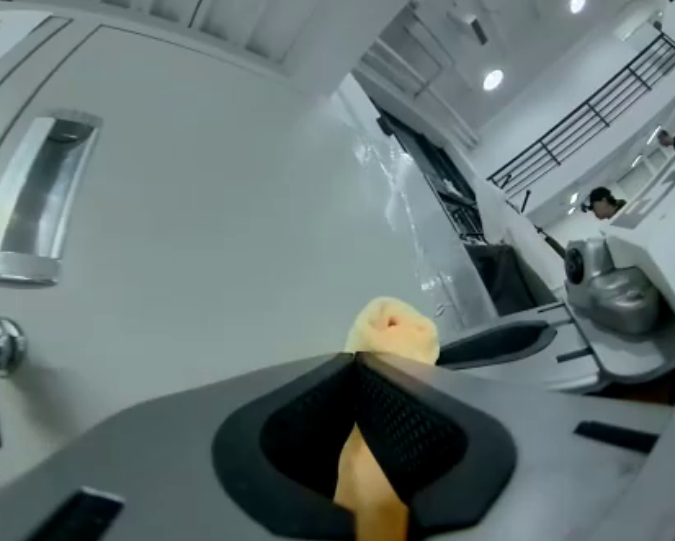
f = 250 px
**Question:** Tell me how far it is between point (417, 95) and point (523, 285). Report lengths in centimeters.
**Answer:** 472.0 centimeters

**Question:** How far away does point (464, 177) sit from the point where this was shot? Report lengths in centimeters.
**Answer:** 506.5 centimeters

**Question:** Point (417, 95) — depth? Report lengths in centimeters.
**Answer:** 389.2 centimeters

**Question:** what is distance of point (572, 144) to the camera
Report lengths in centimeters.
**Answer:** 387.6 centimeters

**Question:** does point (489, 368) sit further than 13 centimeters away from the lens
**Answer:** No

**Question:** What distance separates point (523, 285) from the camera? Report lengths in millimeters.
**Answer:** 765 millimeters

